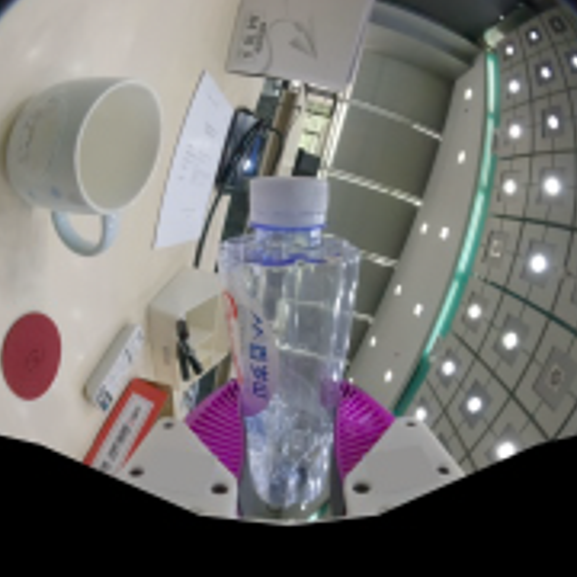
* **the white mug at (84, 149) range from camera:** 0.4ft
* **lens-to-point at (161, 59) distance:** 0.7ft
* **measured depth of the point at (386, 245):** 17.4ft
* **the point at (411, 283) range from camera:** 14.8ft
* **the point at (222, 155) camera distance:** 1.8ft
* **estimated depth of the point at (235, 158):** 1.9ft
